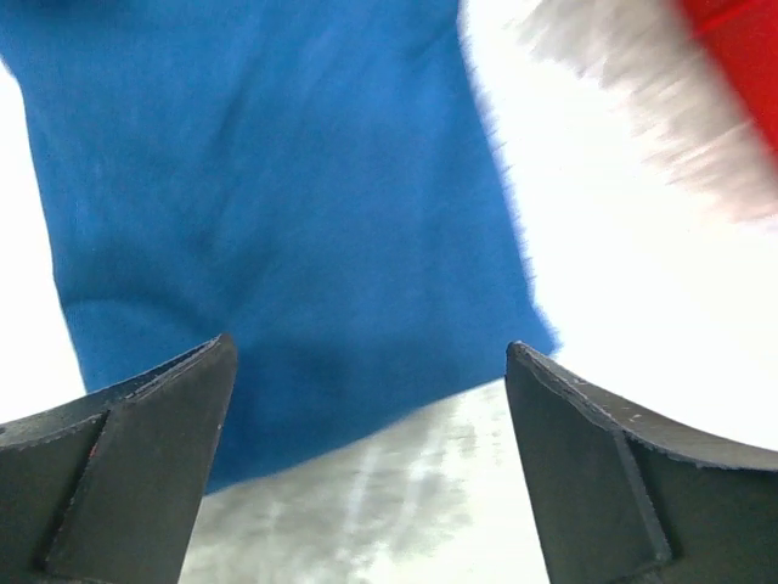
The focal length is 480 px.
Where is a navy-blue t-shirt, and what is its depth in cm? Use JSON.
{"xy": [265, 170], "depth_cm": 19.5}
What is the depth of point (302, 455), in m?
0.202
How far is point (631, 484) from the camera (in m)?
0.071
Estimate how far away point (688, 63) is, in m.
0.359
